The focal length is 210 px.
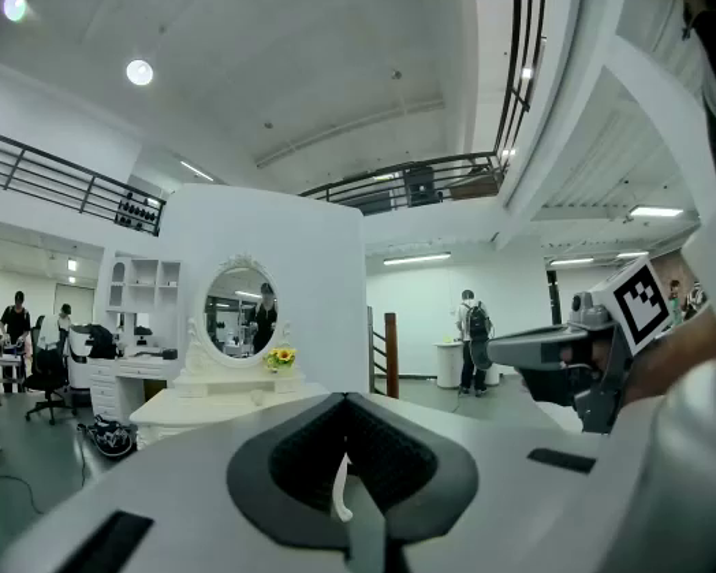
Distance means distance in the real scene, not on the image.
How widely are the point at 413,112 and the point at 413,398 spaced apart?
5854 millimetres

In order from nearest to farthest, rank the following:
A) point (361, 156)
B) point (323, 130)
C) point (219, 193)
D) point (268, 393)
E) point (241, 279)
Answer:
point (268, 393) → point (241, 279) → point (219, 193) → point (323, 130) → point (361, 156)

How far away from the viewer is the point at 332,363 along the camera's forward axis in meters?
1.402

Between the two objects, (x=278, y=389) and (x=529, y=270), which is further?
(x=529, y=270)

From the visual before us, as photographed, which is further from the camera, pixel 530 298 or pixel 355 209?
pixel 530 298

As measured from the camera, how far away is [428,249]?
12.957 ft

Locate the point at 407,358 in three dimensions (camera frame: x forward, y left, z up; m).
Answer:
(3.840, -0.980, -1.399)

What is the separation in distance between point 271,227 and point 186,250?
1409mm

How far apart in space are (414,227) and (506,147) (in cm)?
192.9

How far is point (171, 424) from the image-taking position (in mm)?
533

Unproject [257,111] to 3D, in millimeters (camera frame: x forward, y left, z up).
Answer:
(3563, 2173, 3986)

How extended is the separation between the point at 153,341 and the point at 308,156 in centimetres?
563.7

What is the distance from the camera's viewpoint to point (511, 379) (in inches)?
123.30

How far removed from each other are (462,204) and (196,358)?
3638 millimetres

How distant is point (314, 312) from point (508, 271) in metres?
3.938

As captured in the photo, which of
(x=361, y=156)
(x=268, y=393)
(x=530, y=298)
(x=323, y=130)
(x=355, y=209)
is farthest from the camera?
(x=361, y=156)

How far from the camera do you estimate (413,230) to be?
3345 millimetres

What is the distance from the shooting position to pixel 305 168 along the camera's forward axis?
5604 mm

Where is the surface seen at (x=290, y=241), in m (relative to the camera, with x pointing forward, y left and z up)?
(1.684, 0.571, 0.388)

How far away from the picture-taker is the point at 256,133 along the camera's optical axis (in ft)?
13.732

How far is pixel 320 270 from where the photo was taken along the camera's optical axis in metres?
1.560

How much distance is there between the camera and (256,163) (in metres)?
5.238

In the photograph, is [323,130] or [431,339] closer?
[431,339]
